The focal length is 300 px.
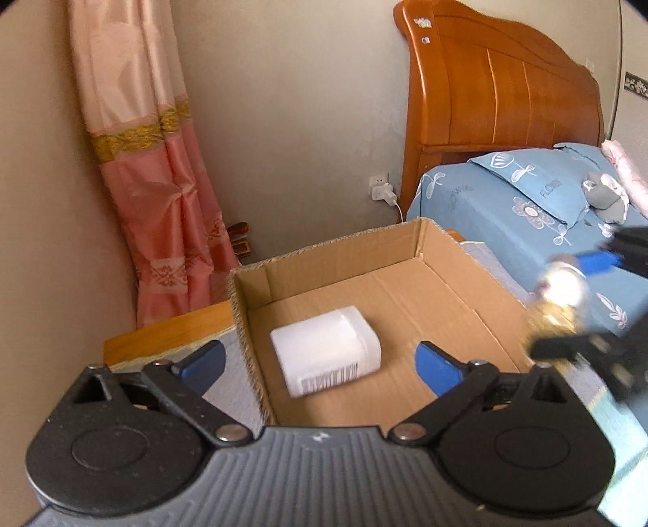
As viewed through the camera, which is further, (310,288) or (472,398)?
(310,288)

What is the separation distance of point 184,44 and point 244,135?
354mm

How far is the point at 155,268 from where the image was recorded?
614mm

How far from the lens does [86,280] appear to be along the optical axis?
0.39 m

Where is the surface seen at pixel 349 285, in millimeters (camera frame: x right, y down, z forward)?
(34, 17, 364)

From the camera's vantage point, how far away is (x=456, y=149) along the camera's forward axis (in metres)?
0.90

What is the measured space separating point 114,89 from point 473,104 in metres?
1.04

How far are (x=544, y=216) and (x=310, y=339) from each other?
0.84 m

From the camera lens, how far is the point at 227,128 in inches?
31.81

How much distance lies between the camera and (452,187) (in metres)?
0.82

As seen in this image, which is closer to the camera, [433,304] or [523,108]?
[433,304]

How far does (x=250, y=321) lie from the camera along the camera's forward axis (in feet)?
1.06

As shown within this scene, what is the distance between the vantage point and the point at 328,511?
0.126 ft

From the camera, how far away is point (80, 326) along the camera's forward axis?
341 mm

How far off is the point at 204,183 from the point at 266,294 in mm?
490

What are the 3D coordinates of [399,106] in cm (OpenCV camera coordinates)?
(28.6, -59.7, 94.7)

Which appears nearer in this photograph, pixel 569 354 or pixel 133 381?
pixel 133 381
